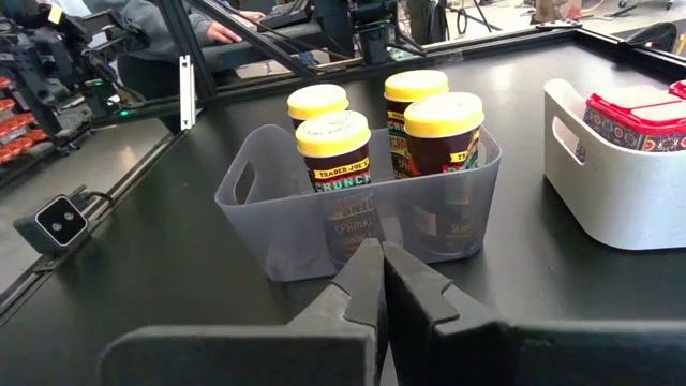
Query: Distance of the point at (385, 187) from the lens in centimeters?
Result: Roughly 21.6 centimeters from the viewpoint.
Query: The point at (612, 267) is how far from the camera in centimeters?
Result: Maybe 23.3 centimeters.
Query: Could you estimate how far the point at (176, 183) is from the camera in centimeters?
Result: 46.3 centimeters.
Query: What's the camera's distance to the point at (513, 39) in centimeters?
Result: That's 67.0 centimeters.
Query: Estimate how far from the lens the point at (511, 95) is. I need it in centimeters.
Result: That's 49.5 centimeters.
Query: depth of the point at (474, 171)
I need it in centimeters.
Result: About 20.9 centimeters.
